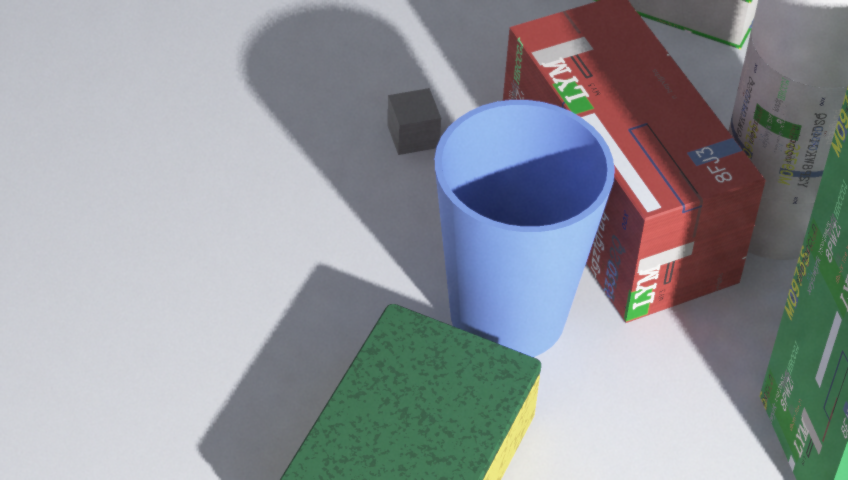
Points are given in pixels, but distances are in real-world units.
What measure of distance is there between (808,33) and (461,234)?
0.168 metres

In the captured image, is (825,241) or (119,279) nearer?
(825,241)

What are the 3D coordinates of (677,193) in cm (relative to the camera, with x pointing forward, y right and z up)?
(84.1, 11.1, 2.0)

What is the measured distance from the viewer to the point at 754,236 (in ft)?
2.979

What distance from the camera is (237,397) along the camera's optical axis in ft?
2.795

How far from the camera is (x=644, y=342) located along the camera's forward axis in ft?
2.887

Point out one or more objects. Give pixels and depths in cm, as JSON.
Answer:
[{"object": "cube", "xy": [413, 121], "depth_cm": 93.6}]

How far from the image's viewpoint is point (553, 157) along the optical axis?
848mm

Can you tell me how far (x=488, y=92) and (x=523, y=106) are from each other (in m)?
0.149

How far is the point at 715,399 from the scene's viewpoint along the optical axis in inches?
33.88

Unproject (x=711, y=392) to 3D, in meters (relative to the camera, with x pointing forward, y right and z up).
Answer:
(0.863, 0.129, -0.068)

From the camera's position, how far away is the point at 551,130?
0.839 m

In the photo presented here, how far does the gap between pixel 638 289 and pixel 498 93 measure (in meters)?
0.159

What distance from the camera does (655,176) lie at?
0.847 metres

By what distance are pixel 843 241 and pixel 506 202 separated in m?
0.180

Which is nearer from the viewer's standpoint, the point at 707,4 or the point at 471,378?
the point at 471,378

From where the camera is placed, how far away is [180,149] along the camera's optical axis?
37.31 inches
